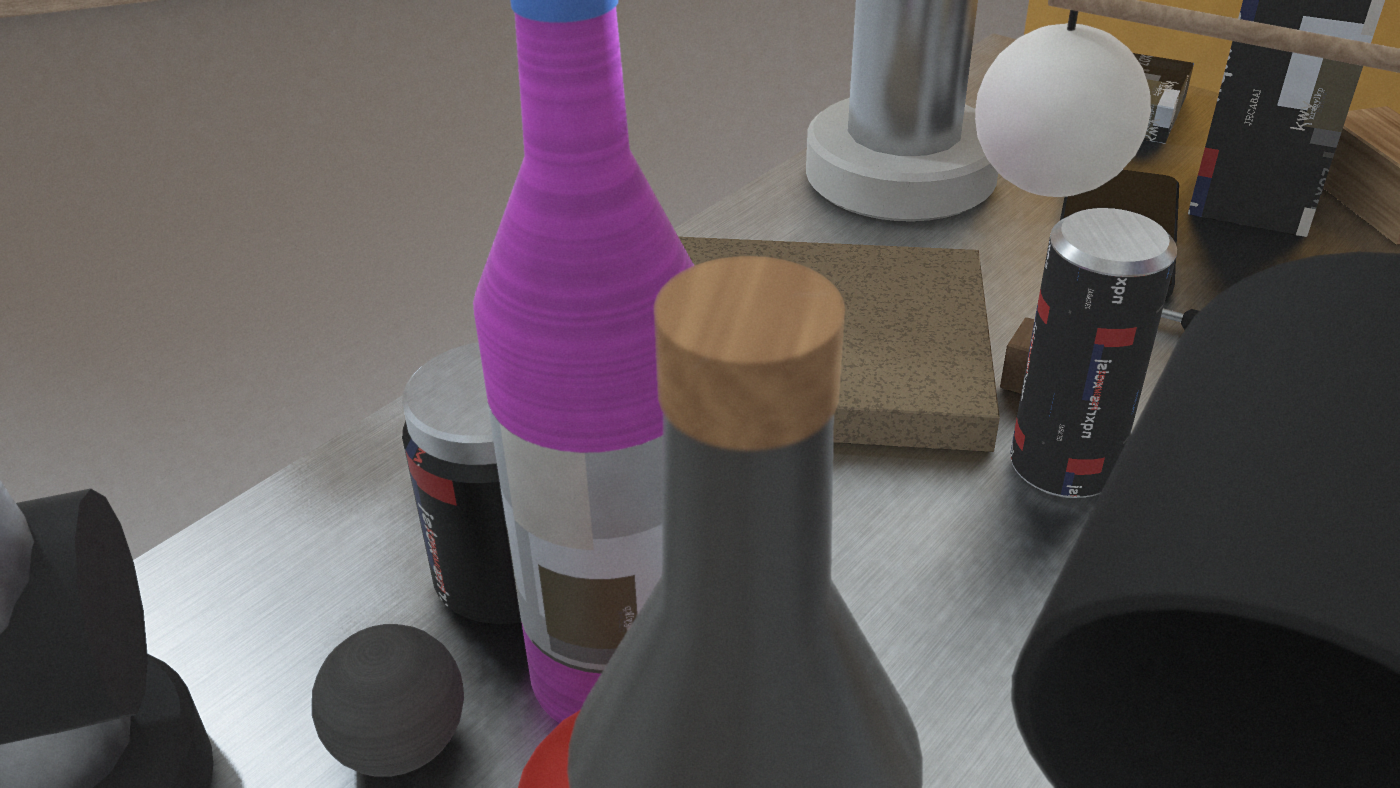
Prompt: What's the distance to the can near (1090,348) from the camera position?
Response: around 540 millimeters

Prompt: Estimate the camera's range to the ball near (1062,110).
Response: around 390 millimeters

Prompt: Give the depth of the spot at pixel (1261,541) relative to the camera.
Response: around 175 millimeters

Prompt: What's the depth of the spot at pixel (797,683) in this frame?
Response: around 226 millimeters

